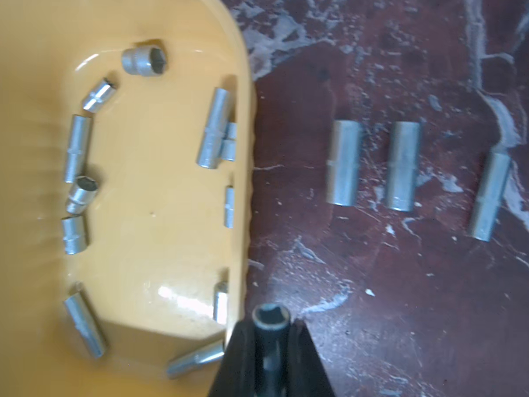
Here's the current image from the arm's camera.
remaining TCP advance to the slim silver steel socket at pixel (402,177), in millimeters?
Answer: That'd be 88 mm.
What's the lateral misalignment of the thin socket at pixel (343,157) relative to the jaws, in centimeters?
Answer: 4.2 cm right or so.
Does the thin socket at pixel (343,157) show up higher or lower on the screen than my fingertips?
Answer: In the image, the thin socket at pixel (343,157) appears higher than the fingertips.
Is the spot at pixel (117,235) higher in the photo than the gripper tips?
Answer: Yes.
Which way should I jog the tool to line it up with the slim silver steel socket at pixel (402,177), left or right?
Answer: Right, as far as I can tell.
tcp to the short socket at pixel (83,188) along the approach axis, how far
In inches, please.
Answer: About 4.5 in along the axis.
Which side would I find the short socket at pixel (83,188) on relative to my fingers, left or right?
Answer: The short socket at pixel (83,188)? left.
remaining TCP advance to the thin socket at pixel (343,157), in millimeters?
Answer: Looks like 94 mm.
